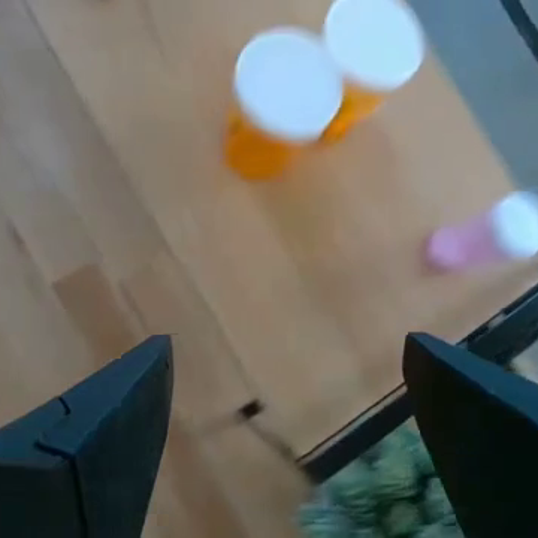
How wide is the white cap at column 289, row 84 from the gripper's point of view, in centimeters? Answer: I'd put it at 4.5 cm.
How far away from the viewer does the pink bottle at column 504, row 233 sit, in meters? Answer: Around 0.225 m.
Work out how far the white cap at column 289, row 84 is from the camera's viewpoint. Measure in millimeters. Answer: 196 mm.
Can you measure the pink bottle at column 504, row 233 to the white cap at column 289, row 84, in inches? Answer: Just about 4.8 in.
